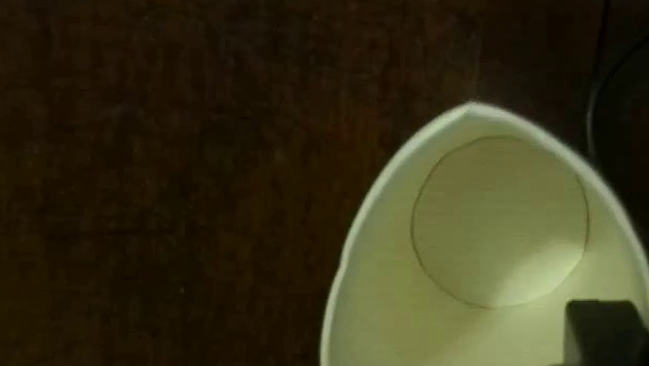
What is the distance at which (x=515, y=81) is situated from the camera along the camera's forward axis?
0.841 ft

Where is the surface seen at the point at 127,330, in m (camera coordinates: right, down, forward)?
(-0.072, 0.056, 0.307)

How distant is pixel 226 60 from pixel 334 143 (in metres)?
0.04

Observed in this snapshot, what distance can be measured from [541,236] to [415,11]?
0.08m

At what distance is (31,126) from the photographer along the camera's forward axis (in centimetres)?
29.5

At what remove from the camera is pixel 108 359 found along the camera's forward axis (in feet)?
1.02

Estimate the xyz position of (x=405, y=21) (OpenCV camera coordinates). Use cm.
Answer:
(2.7, -5.2, 26.0)

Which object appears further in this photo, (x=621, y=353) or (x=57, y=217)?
(x=57, y=217)

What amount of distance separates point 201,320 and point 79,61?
0.325 feet

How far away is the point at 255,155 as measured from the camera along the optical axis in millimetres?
281

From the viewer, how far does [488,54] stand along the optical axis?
257 millimetres

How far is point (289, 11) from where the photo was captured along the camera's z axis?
0.27 metres

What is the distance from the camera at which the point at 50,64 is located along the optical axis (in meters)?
0.29

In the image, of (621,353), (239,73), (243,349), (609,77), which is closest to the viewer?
(621,353)

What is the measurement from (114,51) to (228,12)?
0.04 m

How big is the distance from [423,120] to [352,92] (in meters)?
0.03

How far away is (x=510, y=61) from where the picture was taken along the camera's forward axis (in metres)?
0.26

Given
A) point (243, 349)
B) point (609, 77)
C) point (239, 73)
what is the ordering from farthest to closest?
point (243, 349), point (239, 73), point (609, 77)

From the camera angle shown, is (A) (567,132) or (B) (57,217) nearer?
(A) (567,132)

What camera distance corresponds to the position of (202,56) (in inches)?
10.90

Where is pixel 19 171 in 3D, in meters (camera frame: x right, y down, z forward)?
(-0.105, -0.003, 0.301)

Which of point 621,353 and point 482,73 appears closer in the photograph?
point 621,353

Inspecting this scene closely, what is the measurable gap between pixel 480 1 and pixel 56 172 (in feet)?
0.52
